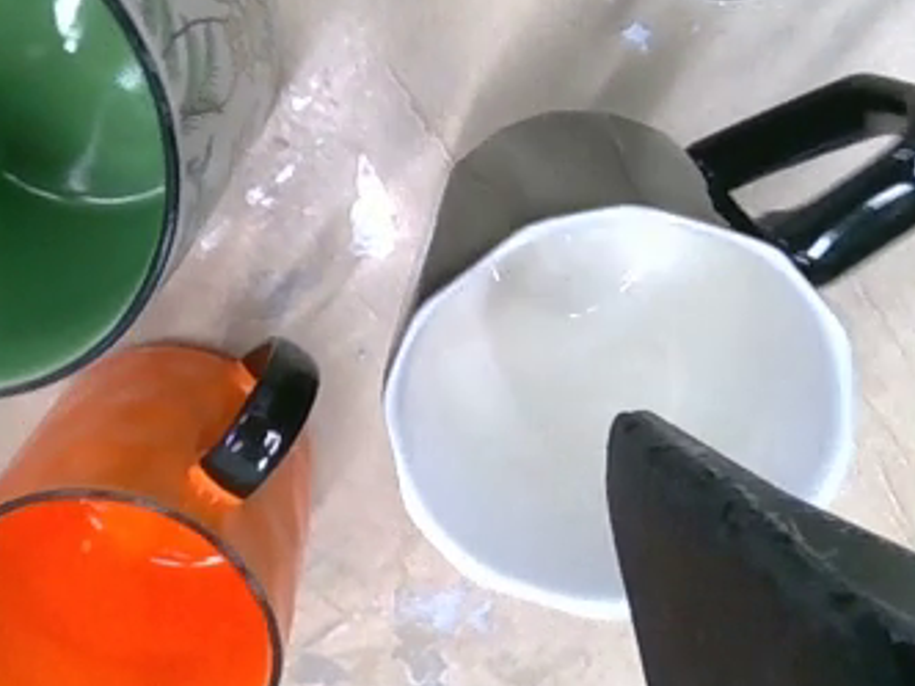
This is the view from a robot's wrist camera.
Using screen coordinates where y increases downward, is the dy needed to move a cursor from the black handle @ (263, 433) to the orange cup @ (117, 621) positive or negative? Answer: Positive
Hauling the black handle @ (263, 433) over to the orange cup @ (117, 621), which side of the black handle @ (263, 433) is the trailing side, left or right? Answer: Right
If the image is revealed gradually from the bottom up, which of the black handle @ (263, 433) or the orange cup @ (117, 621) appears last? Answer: The black handle
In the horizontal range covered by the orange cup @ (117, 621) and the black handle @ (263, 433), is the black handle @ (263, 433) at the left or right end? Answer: Right
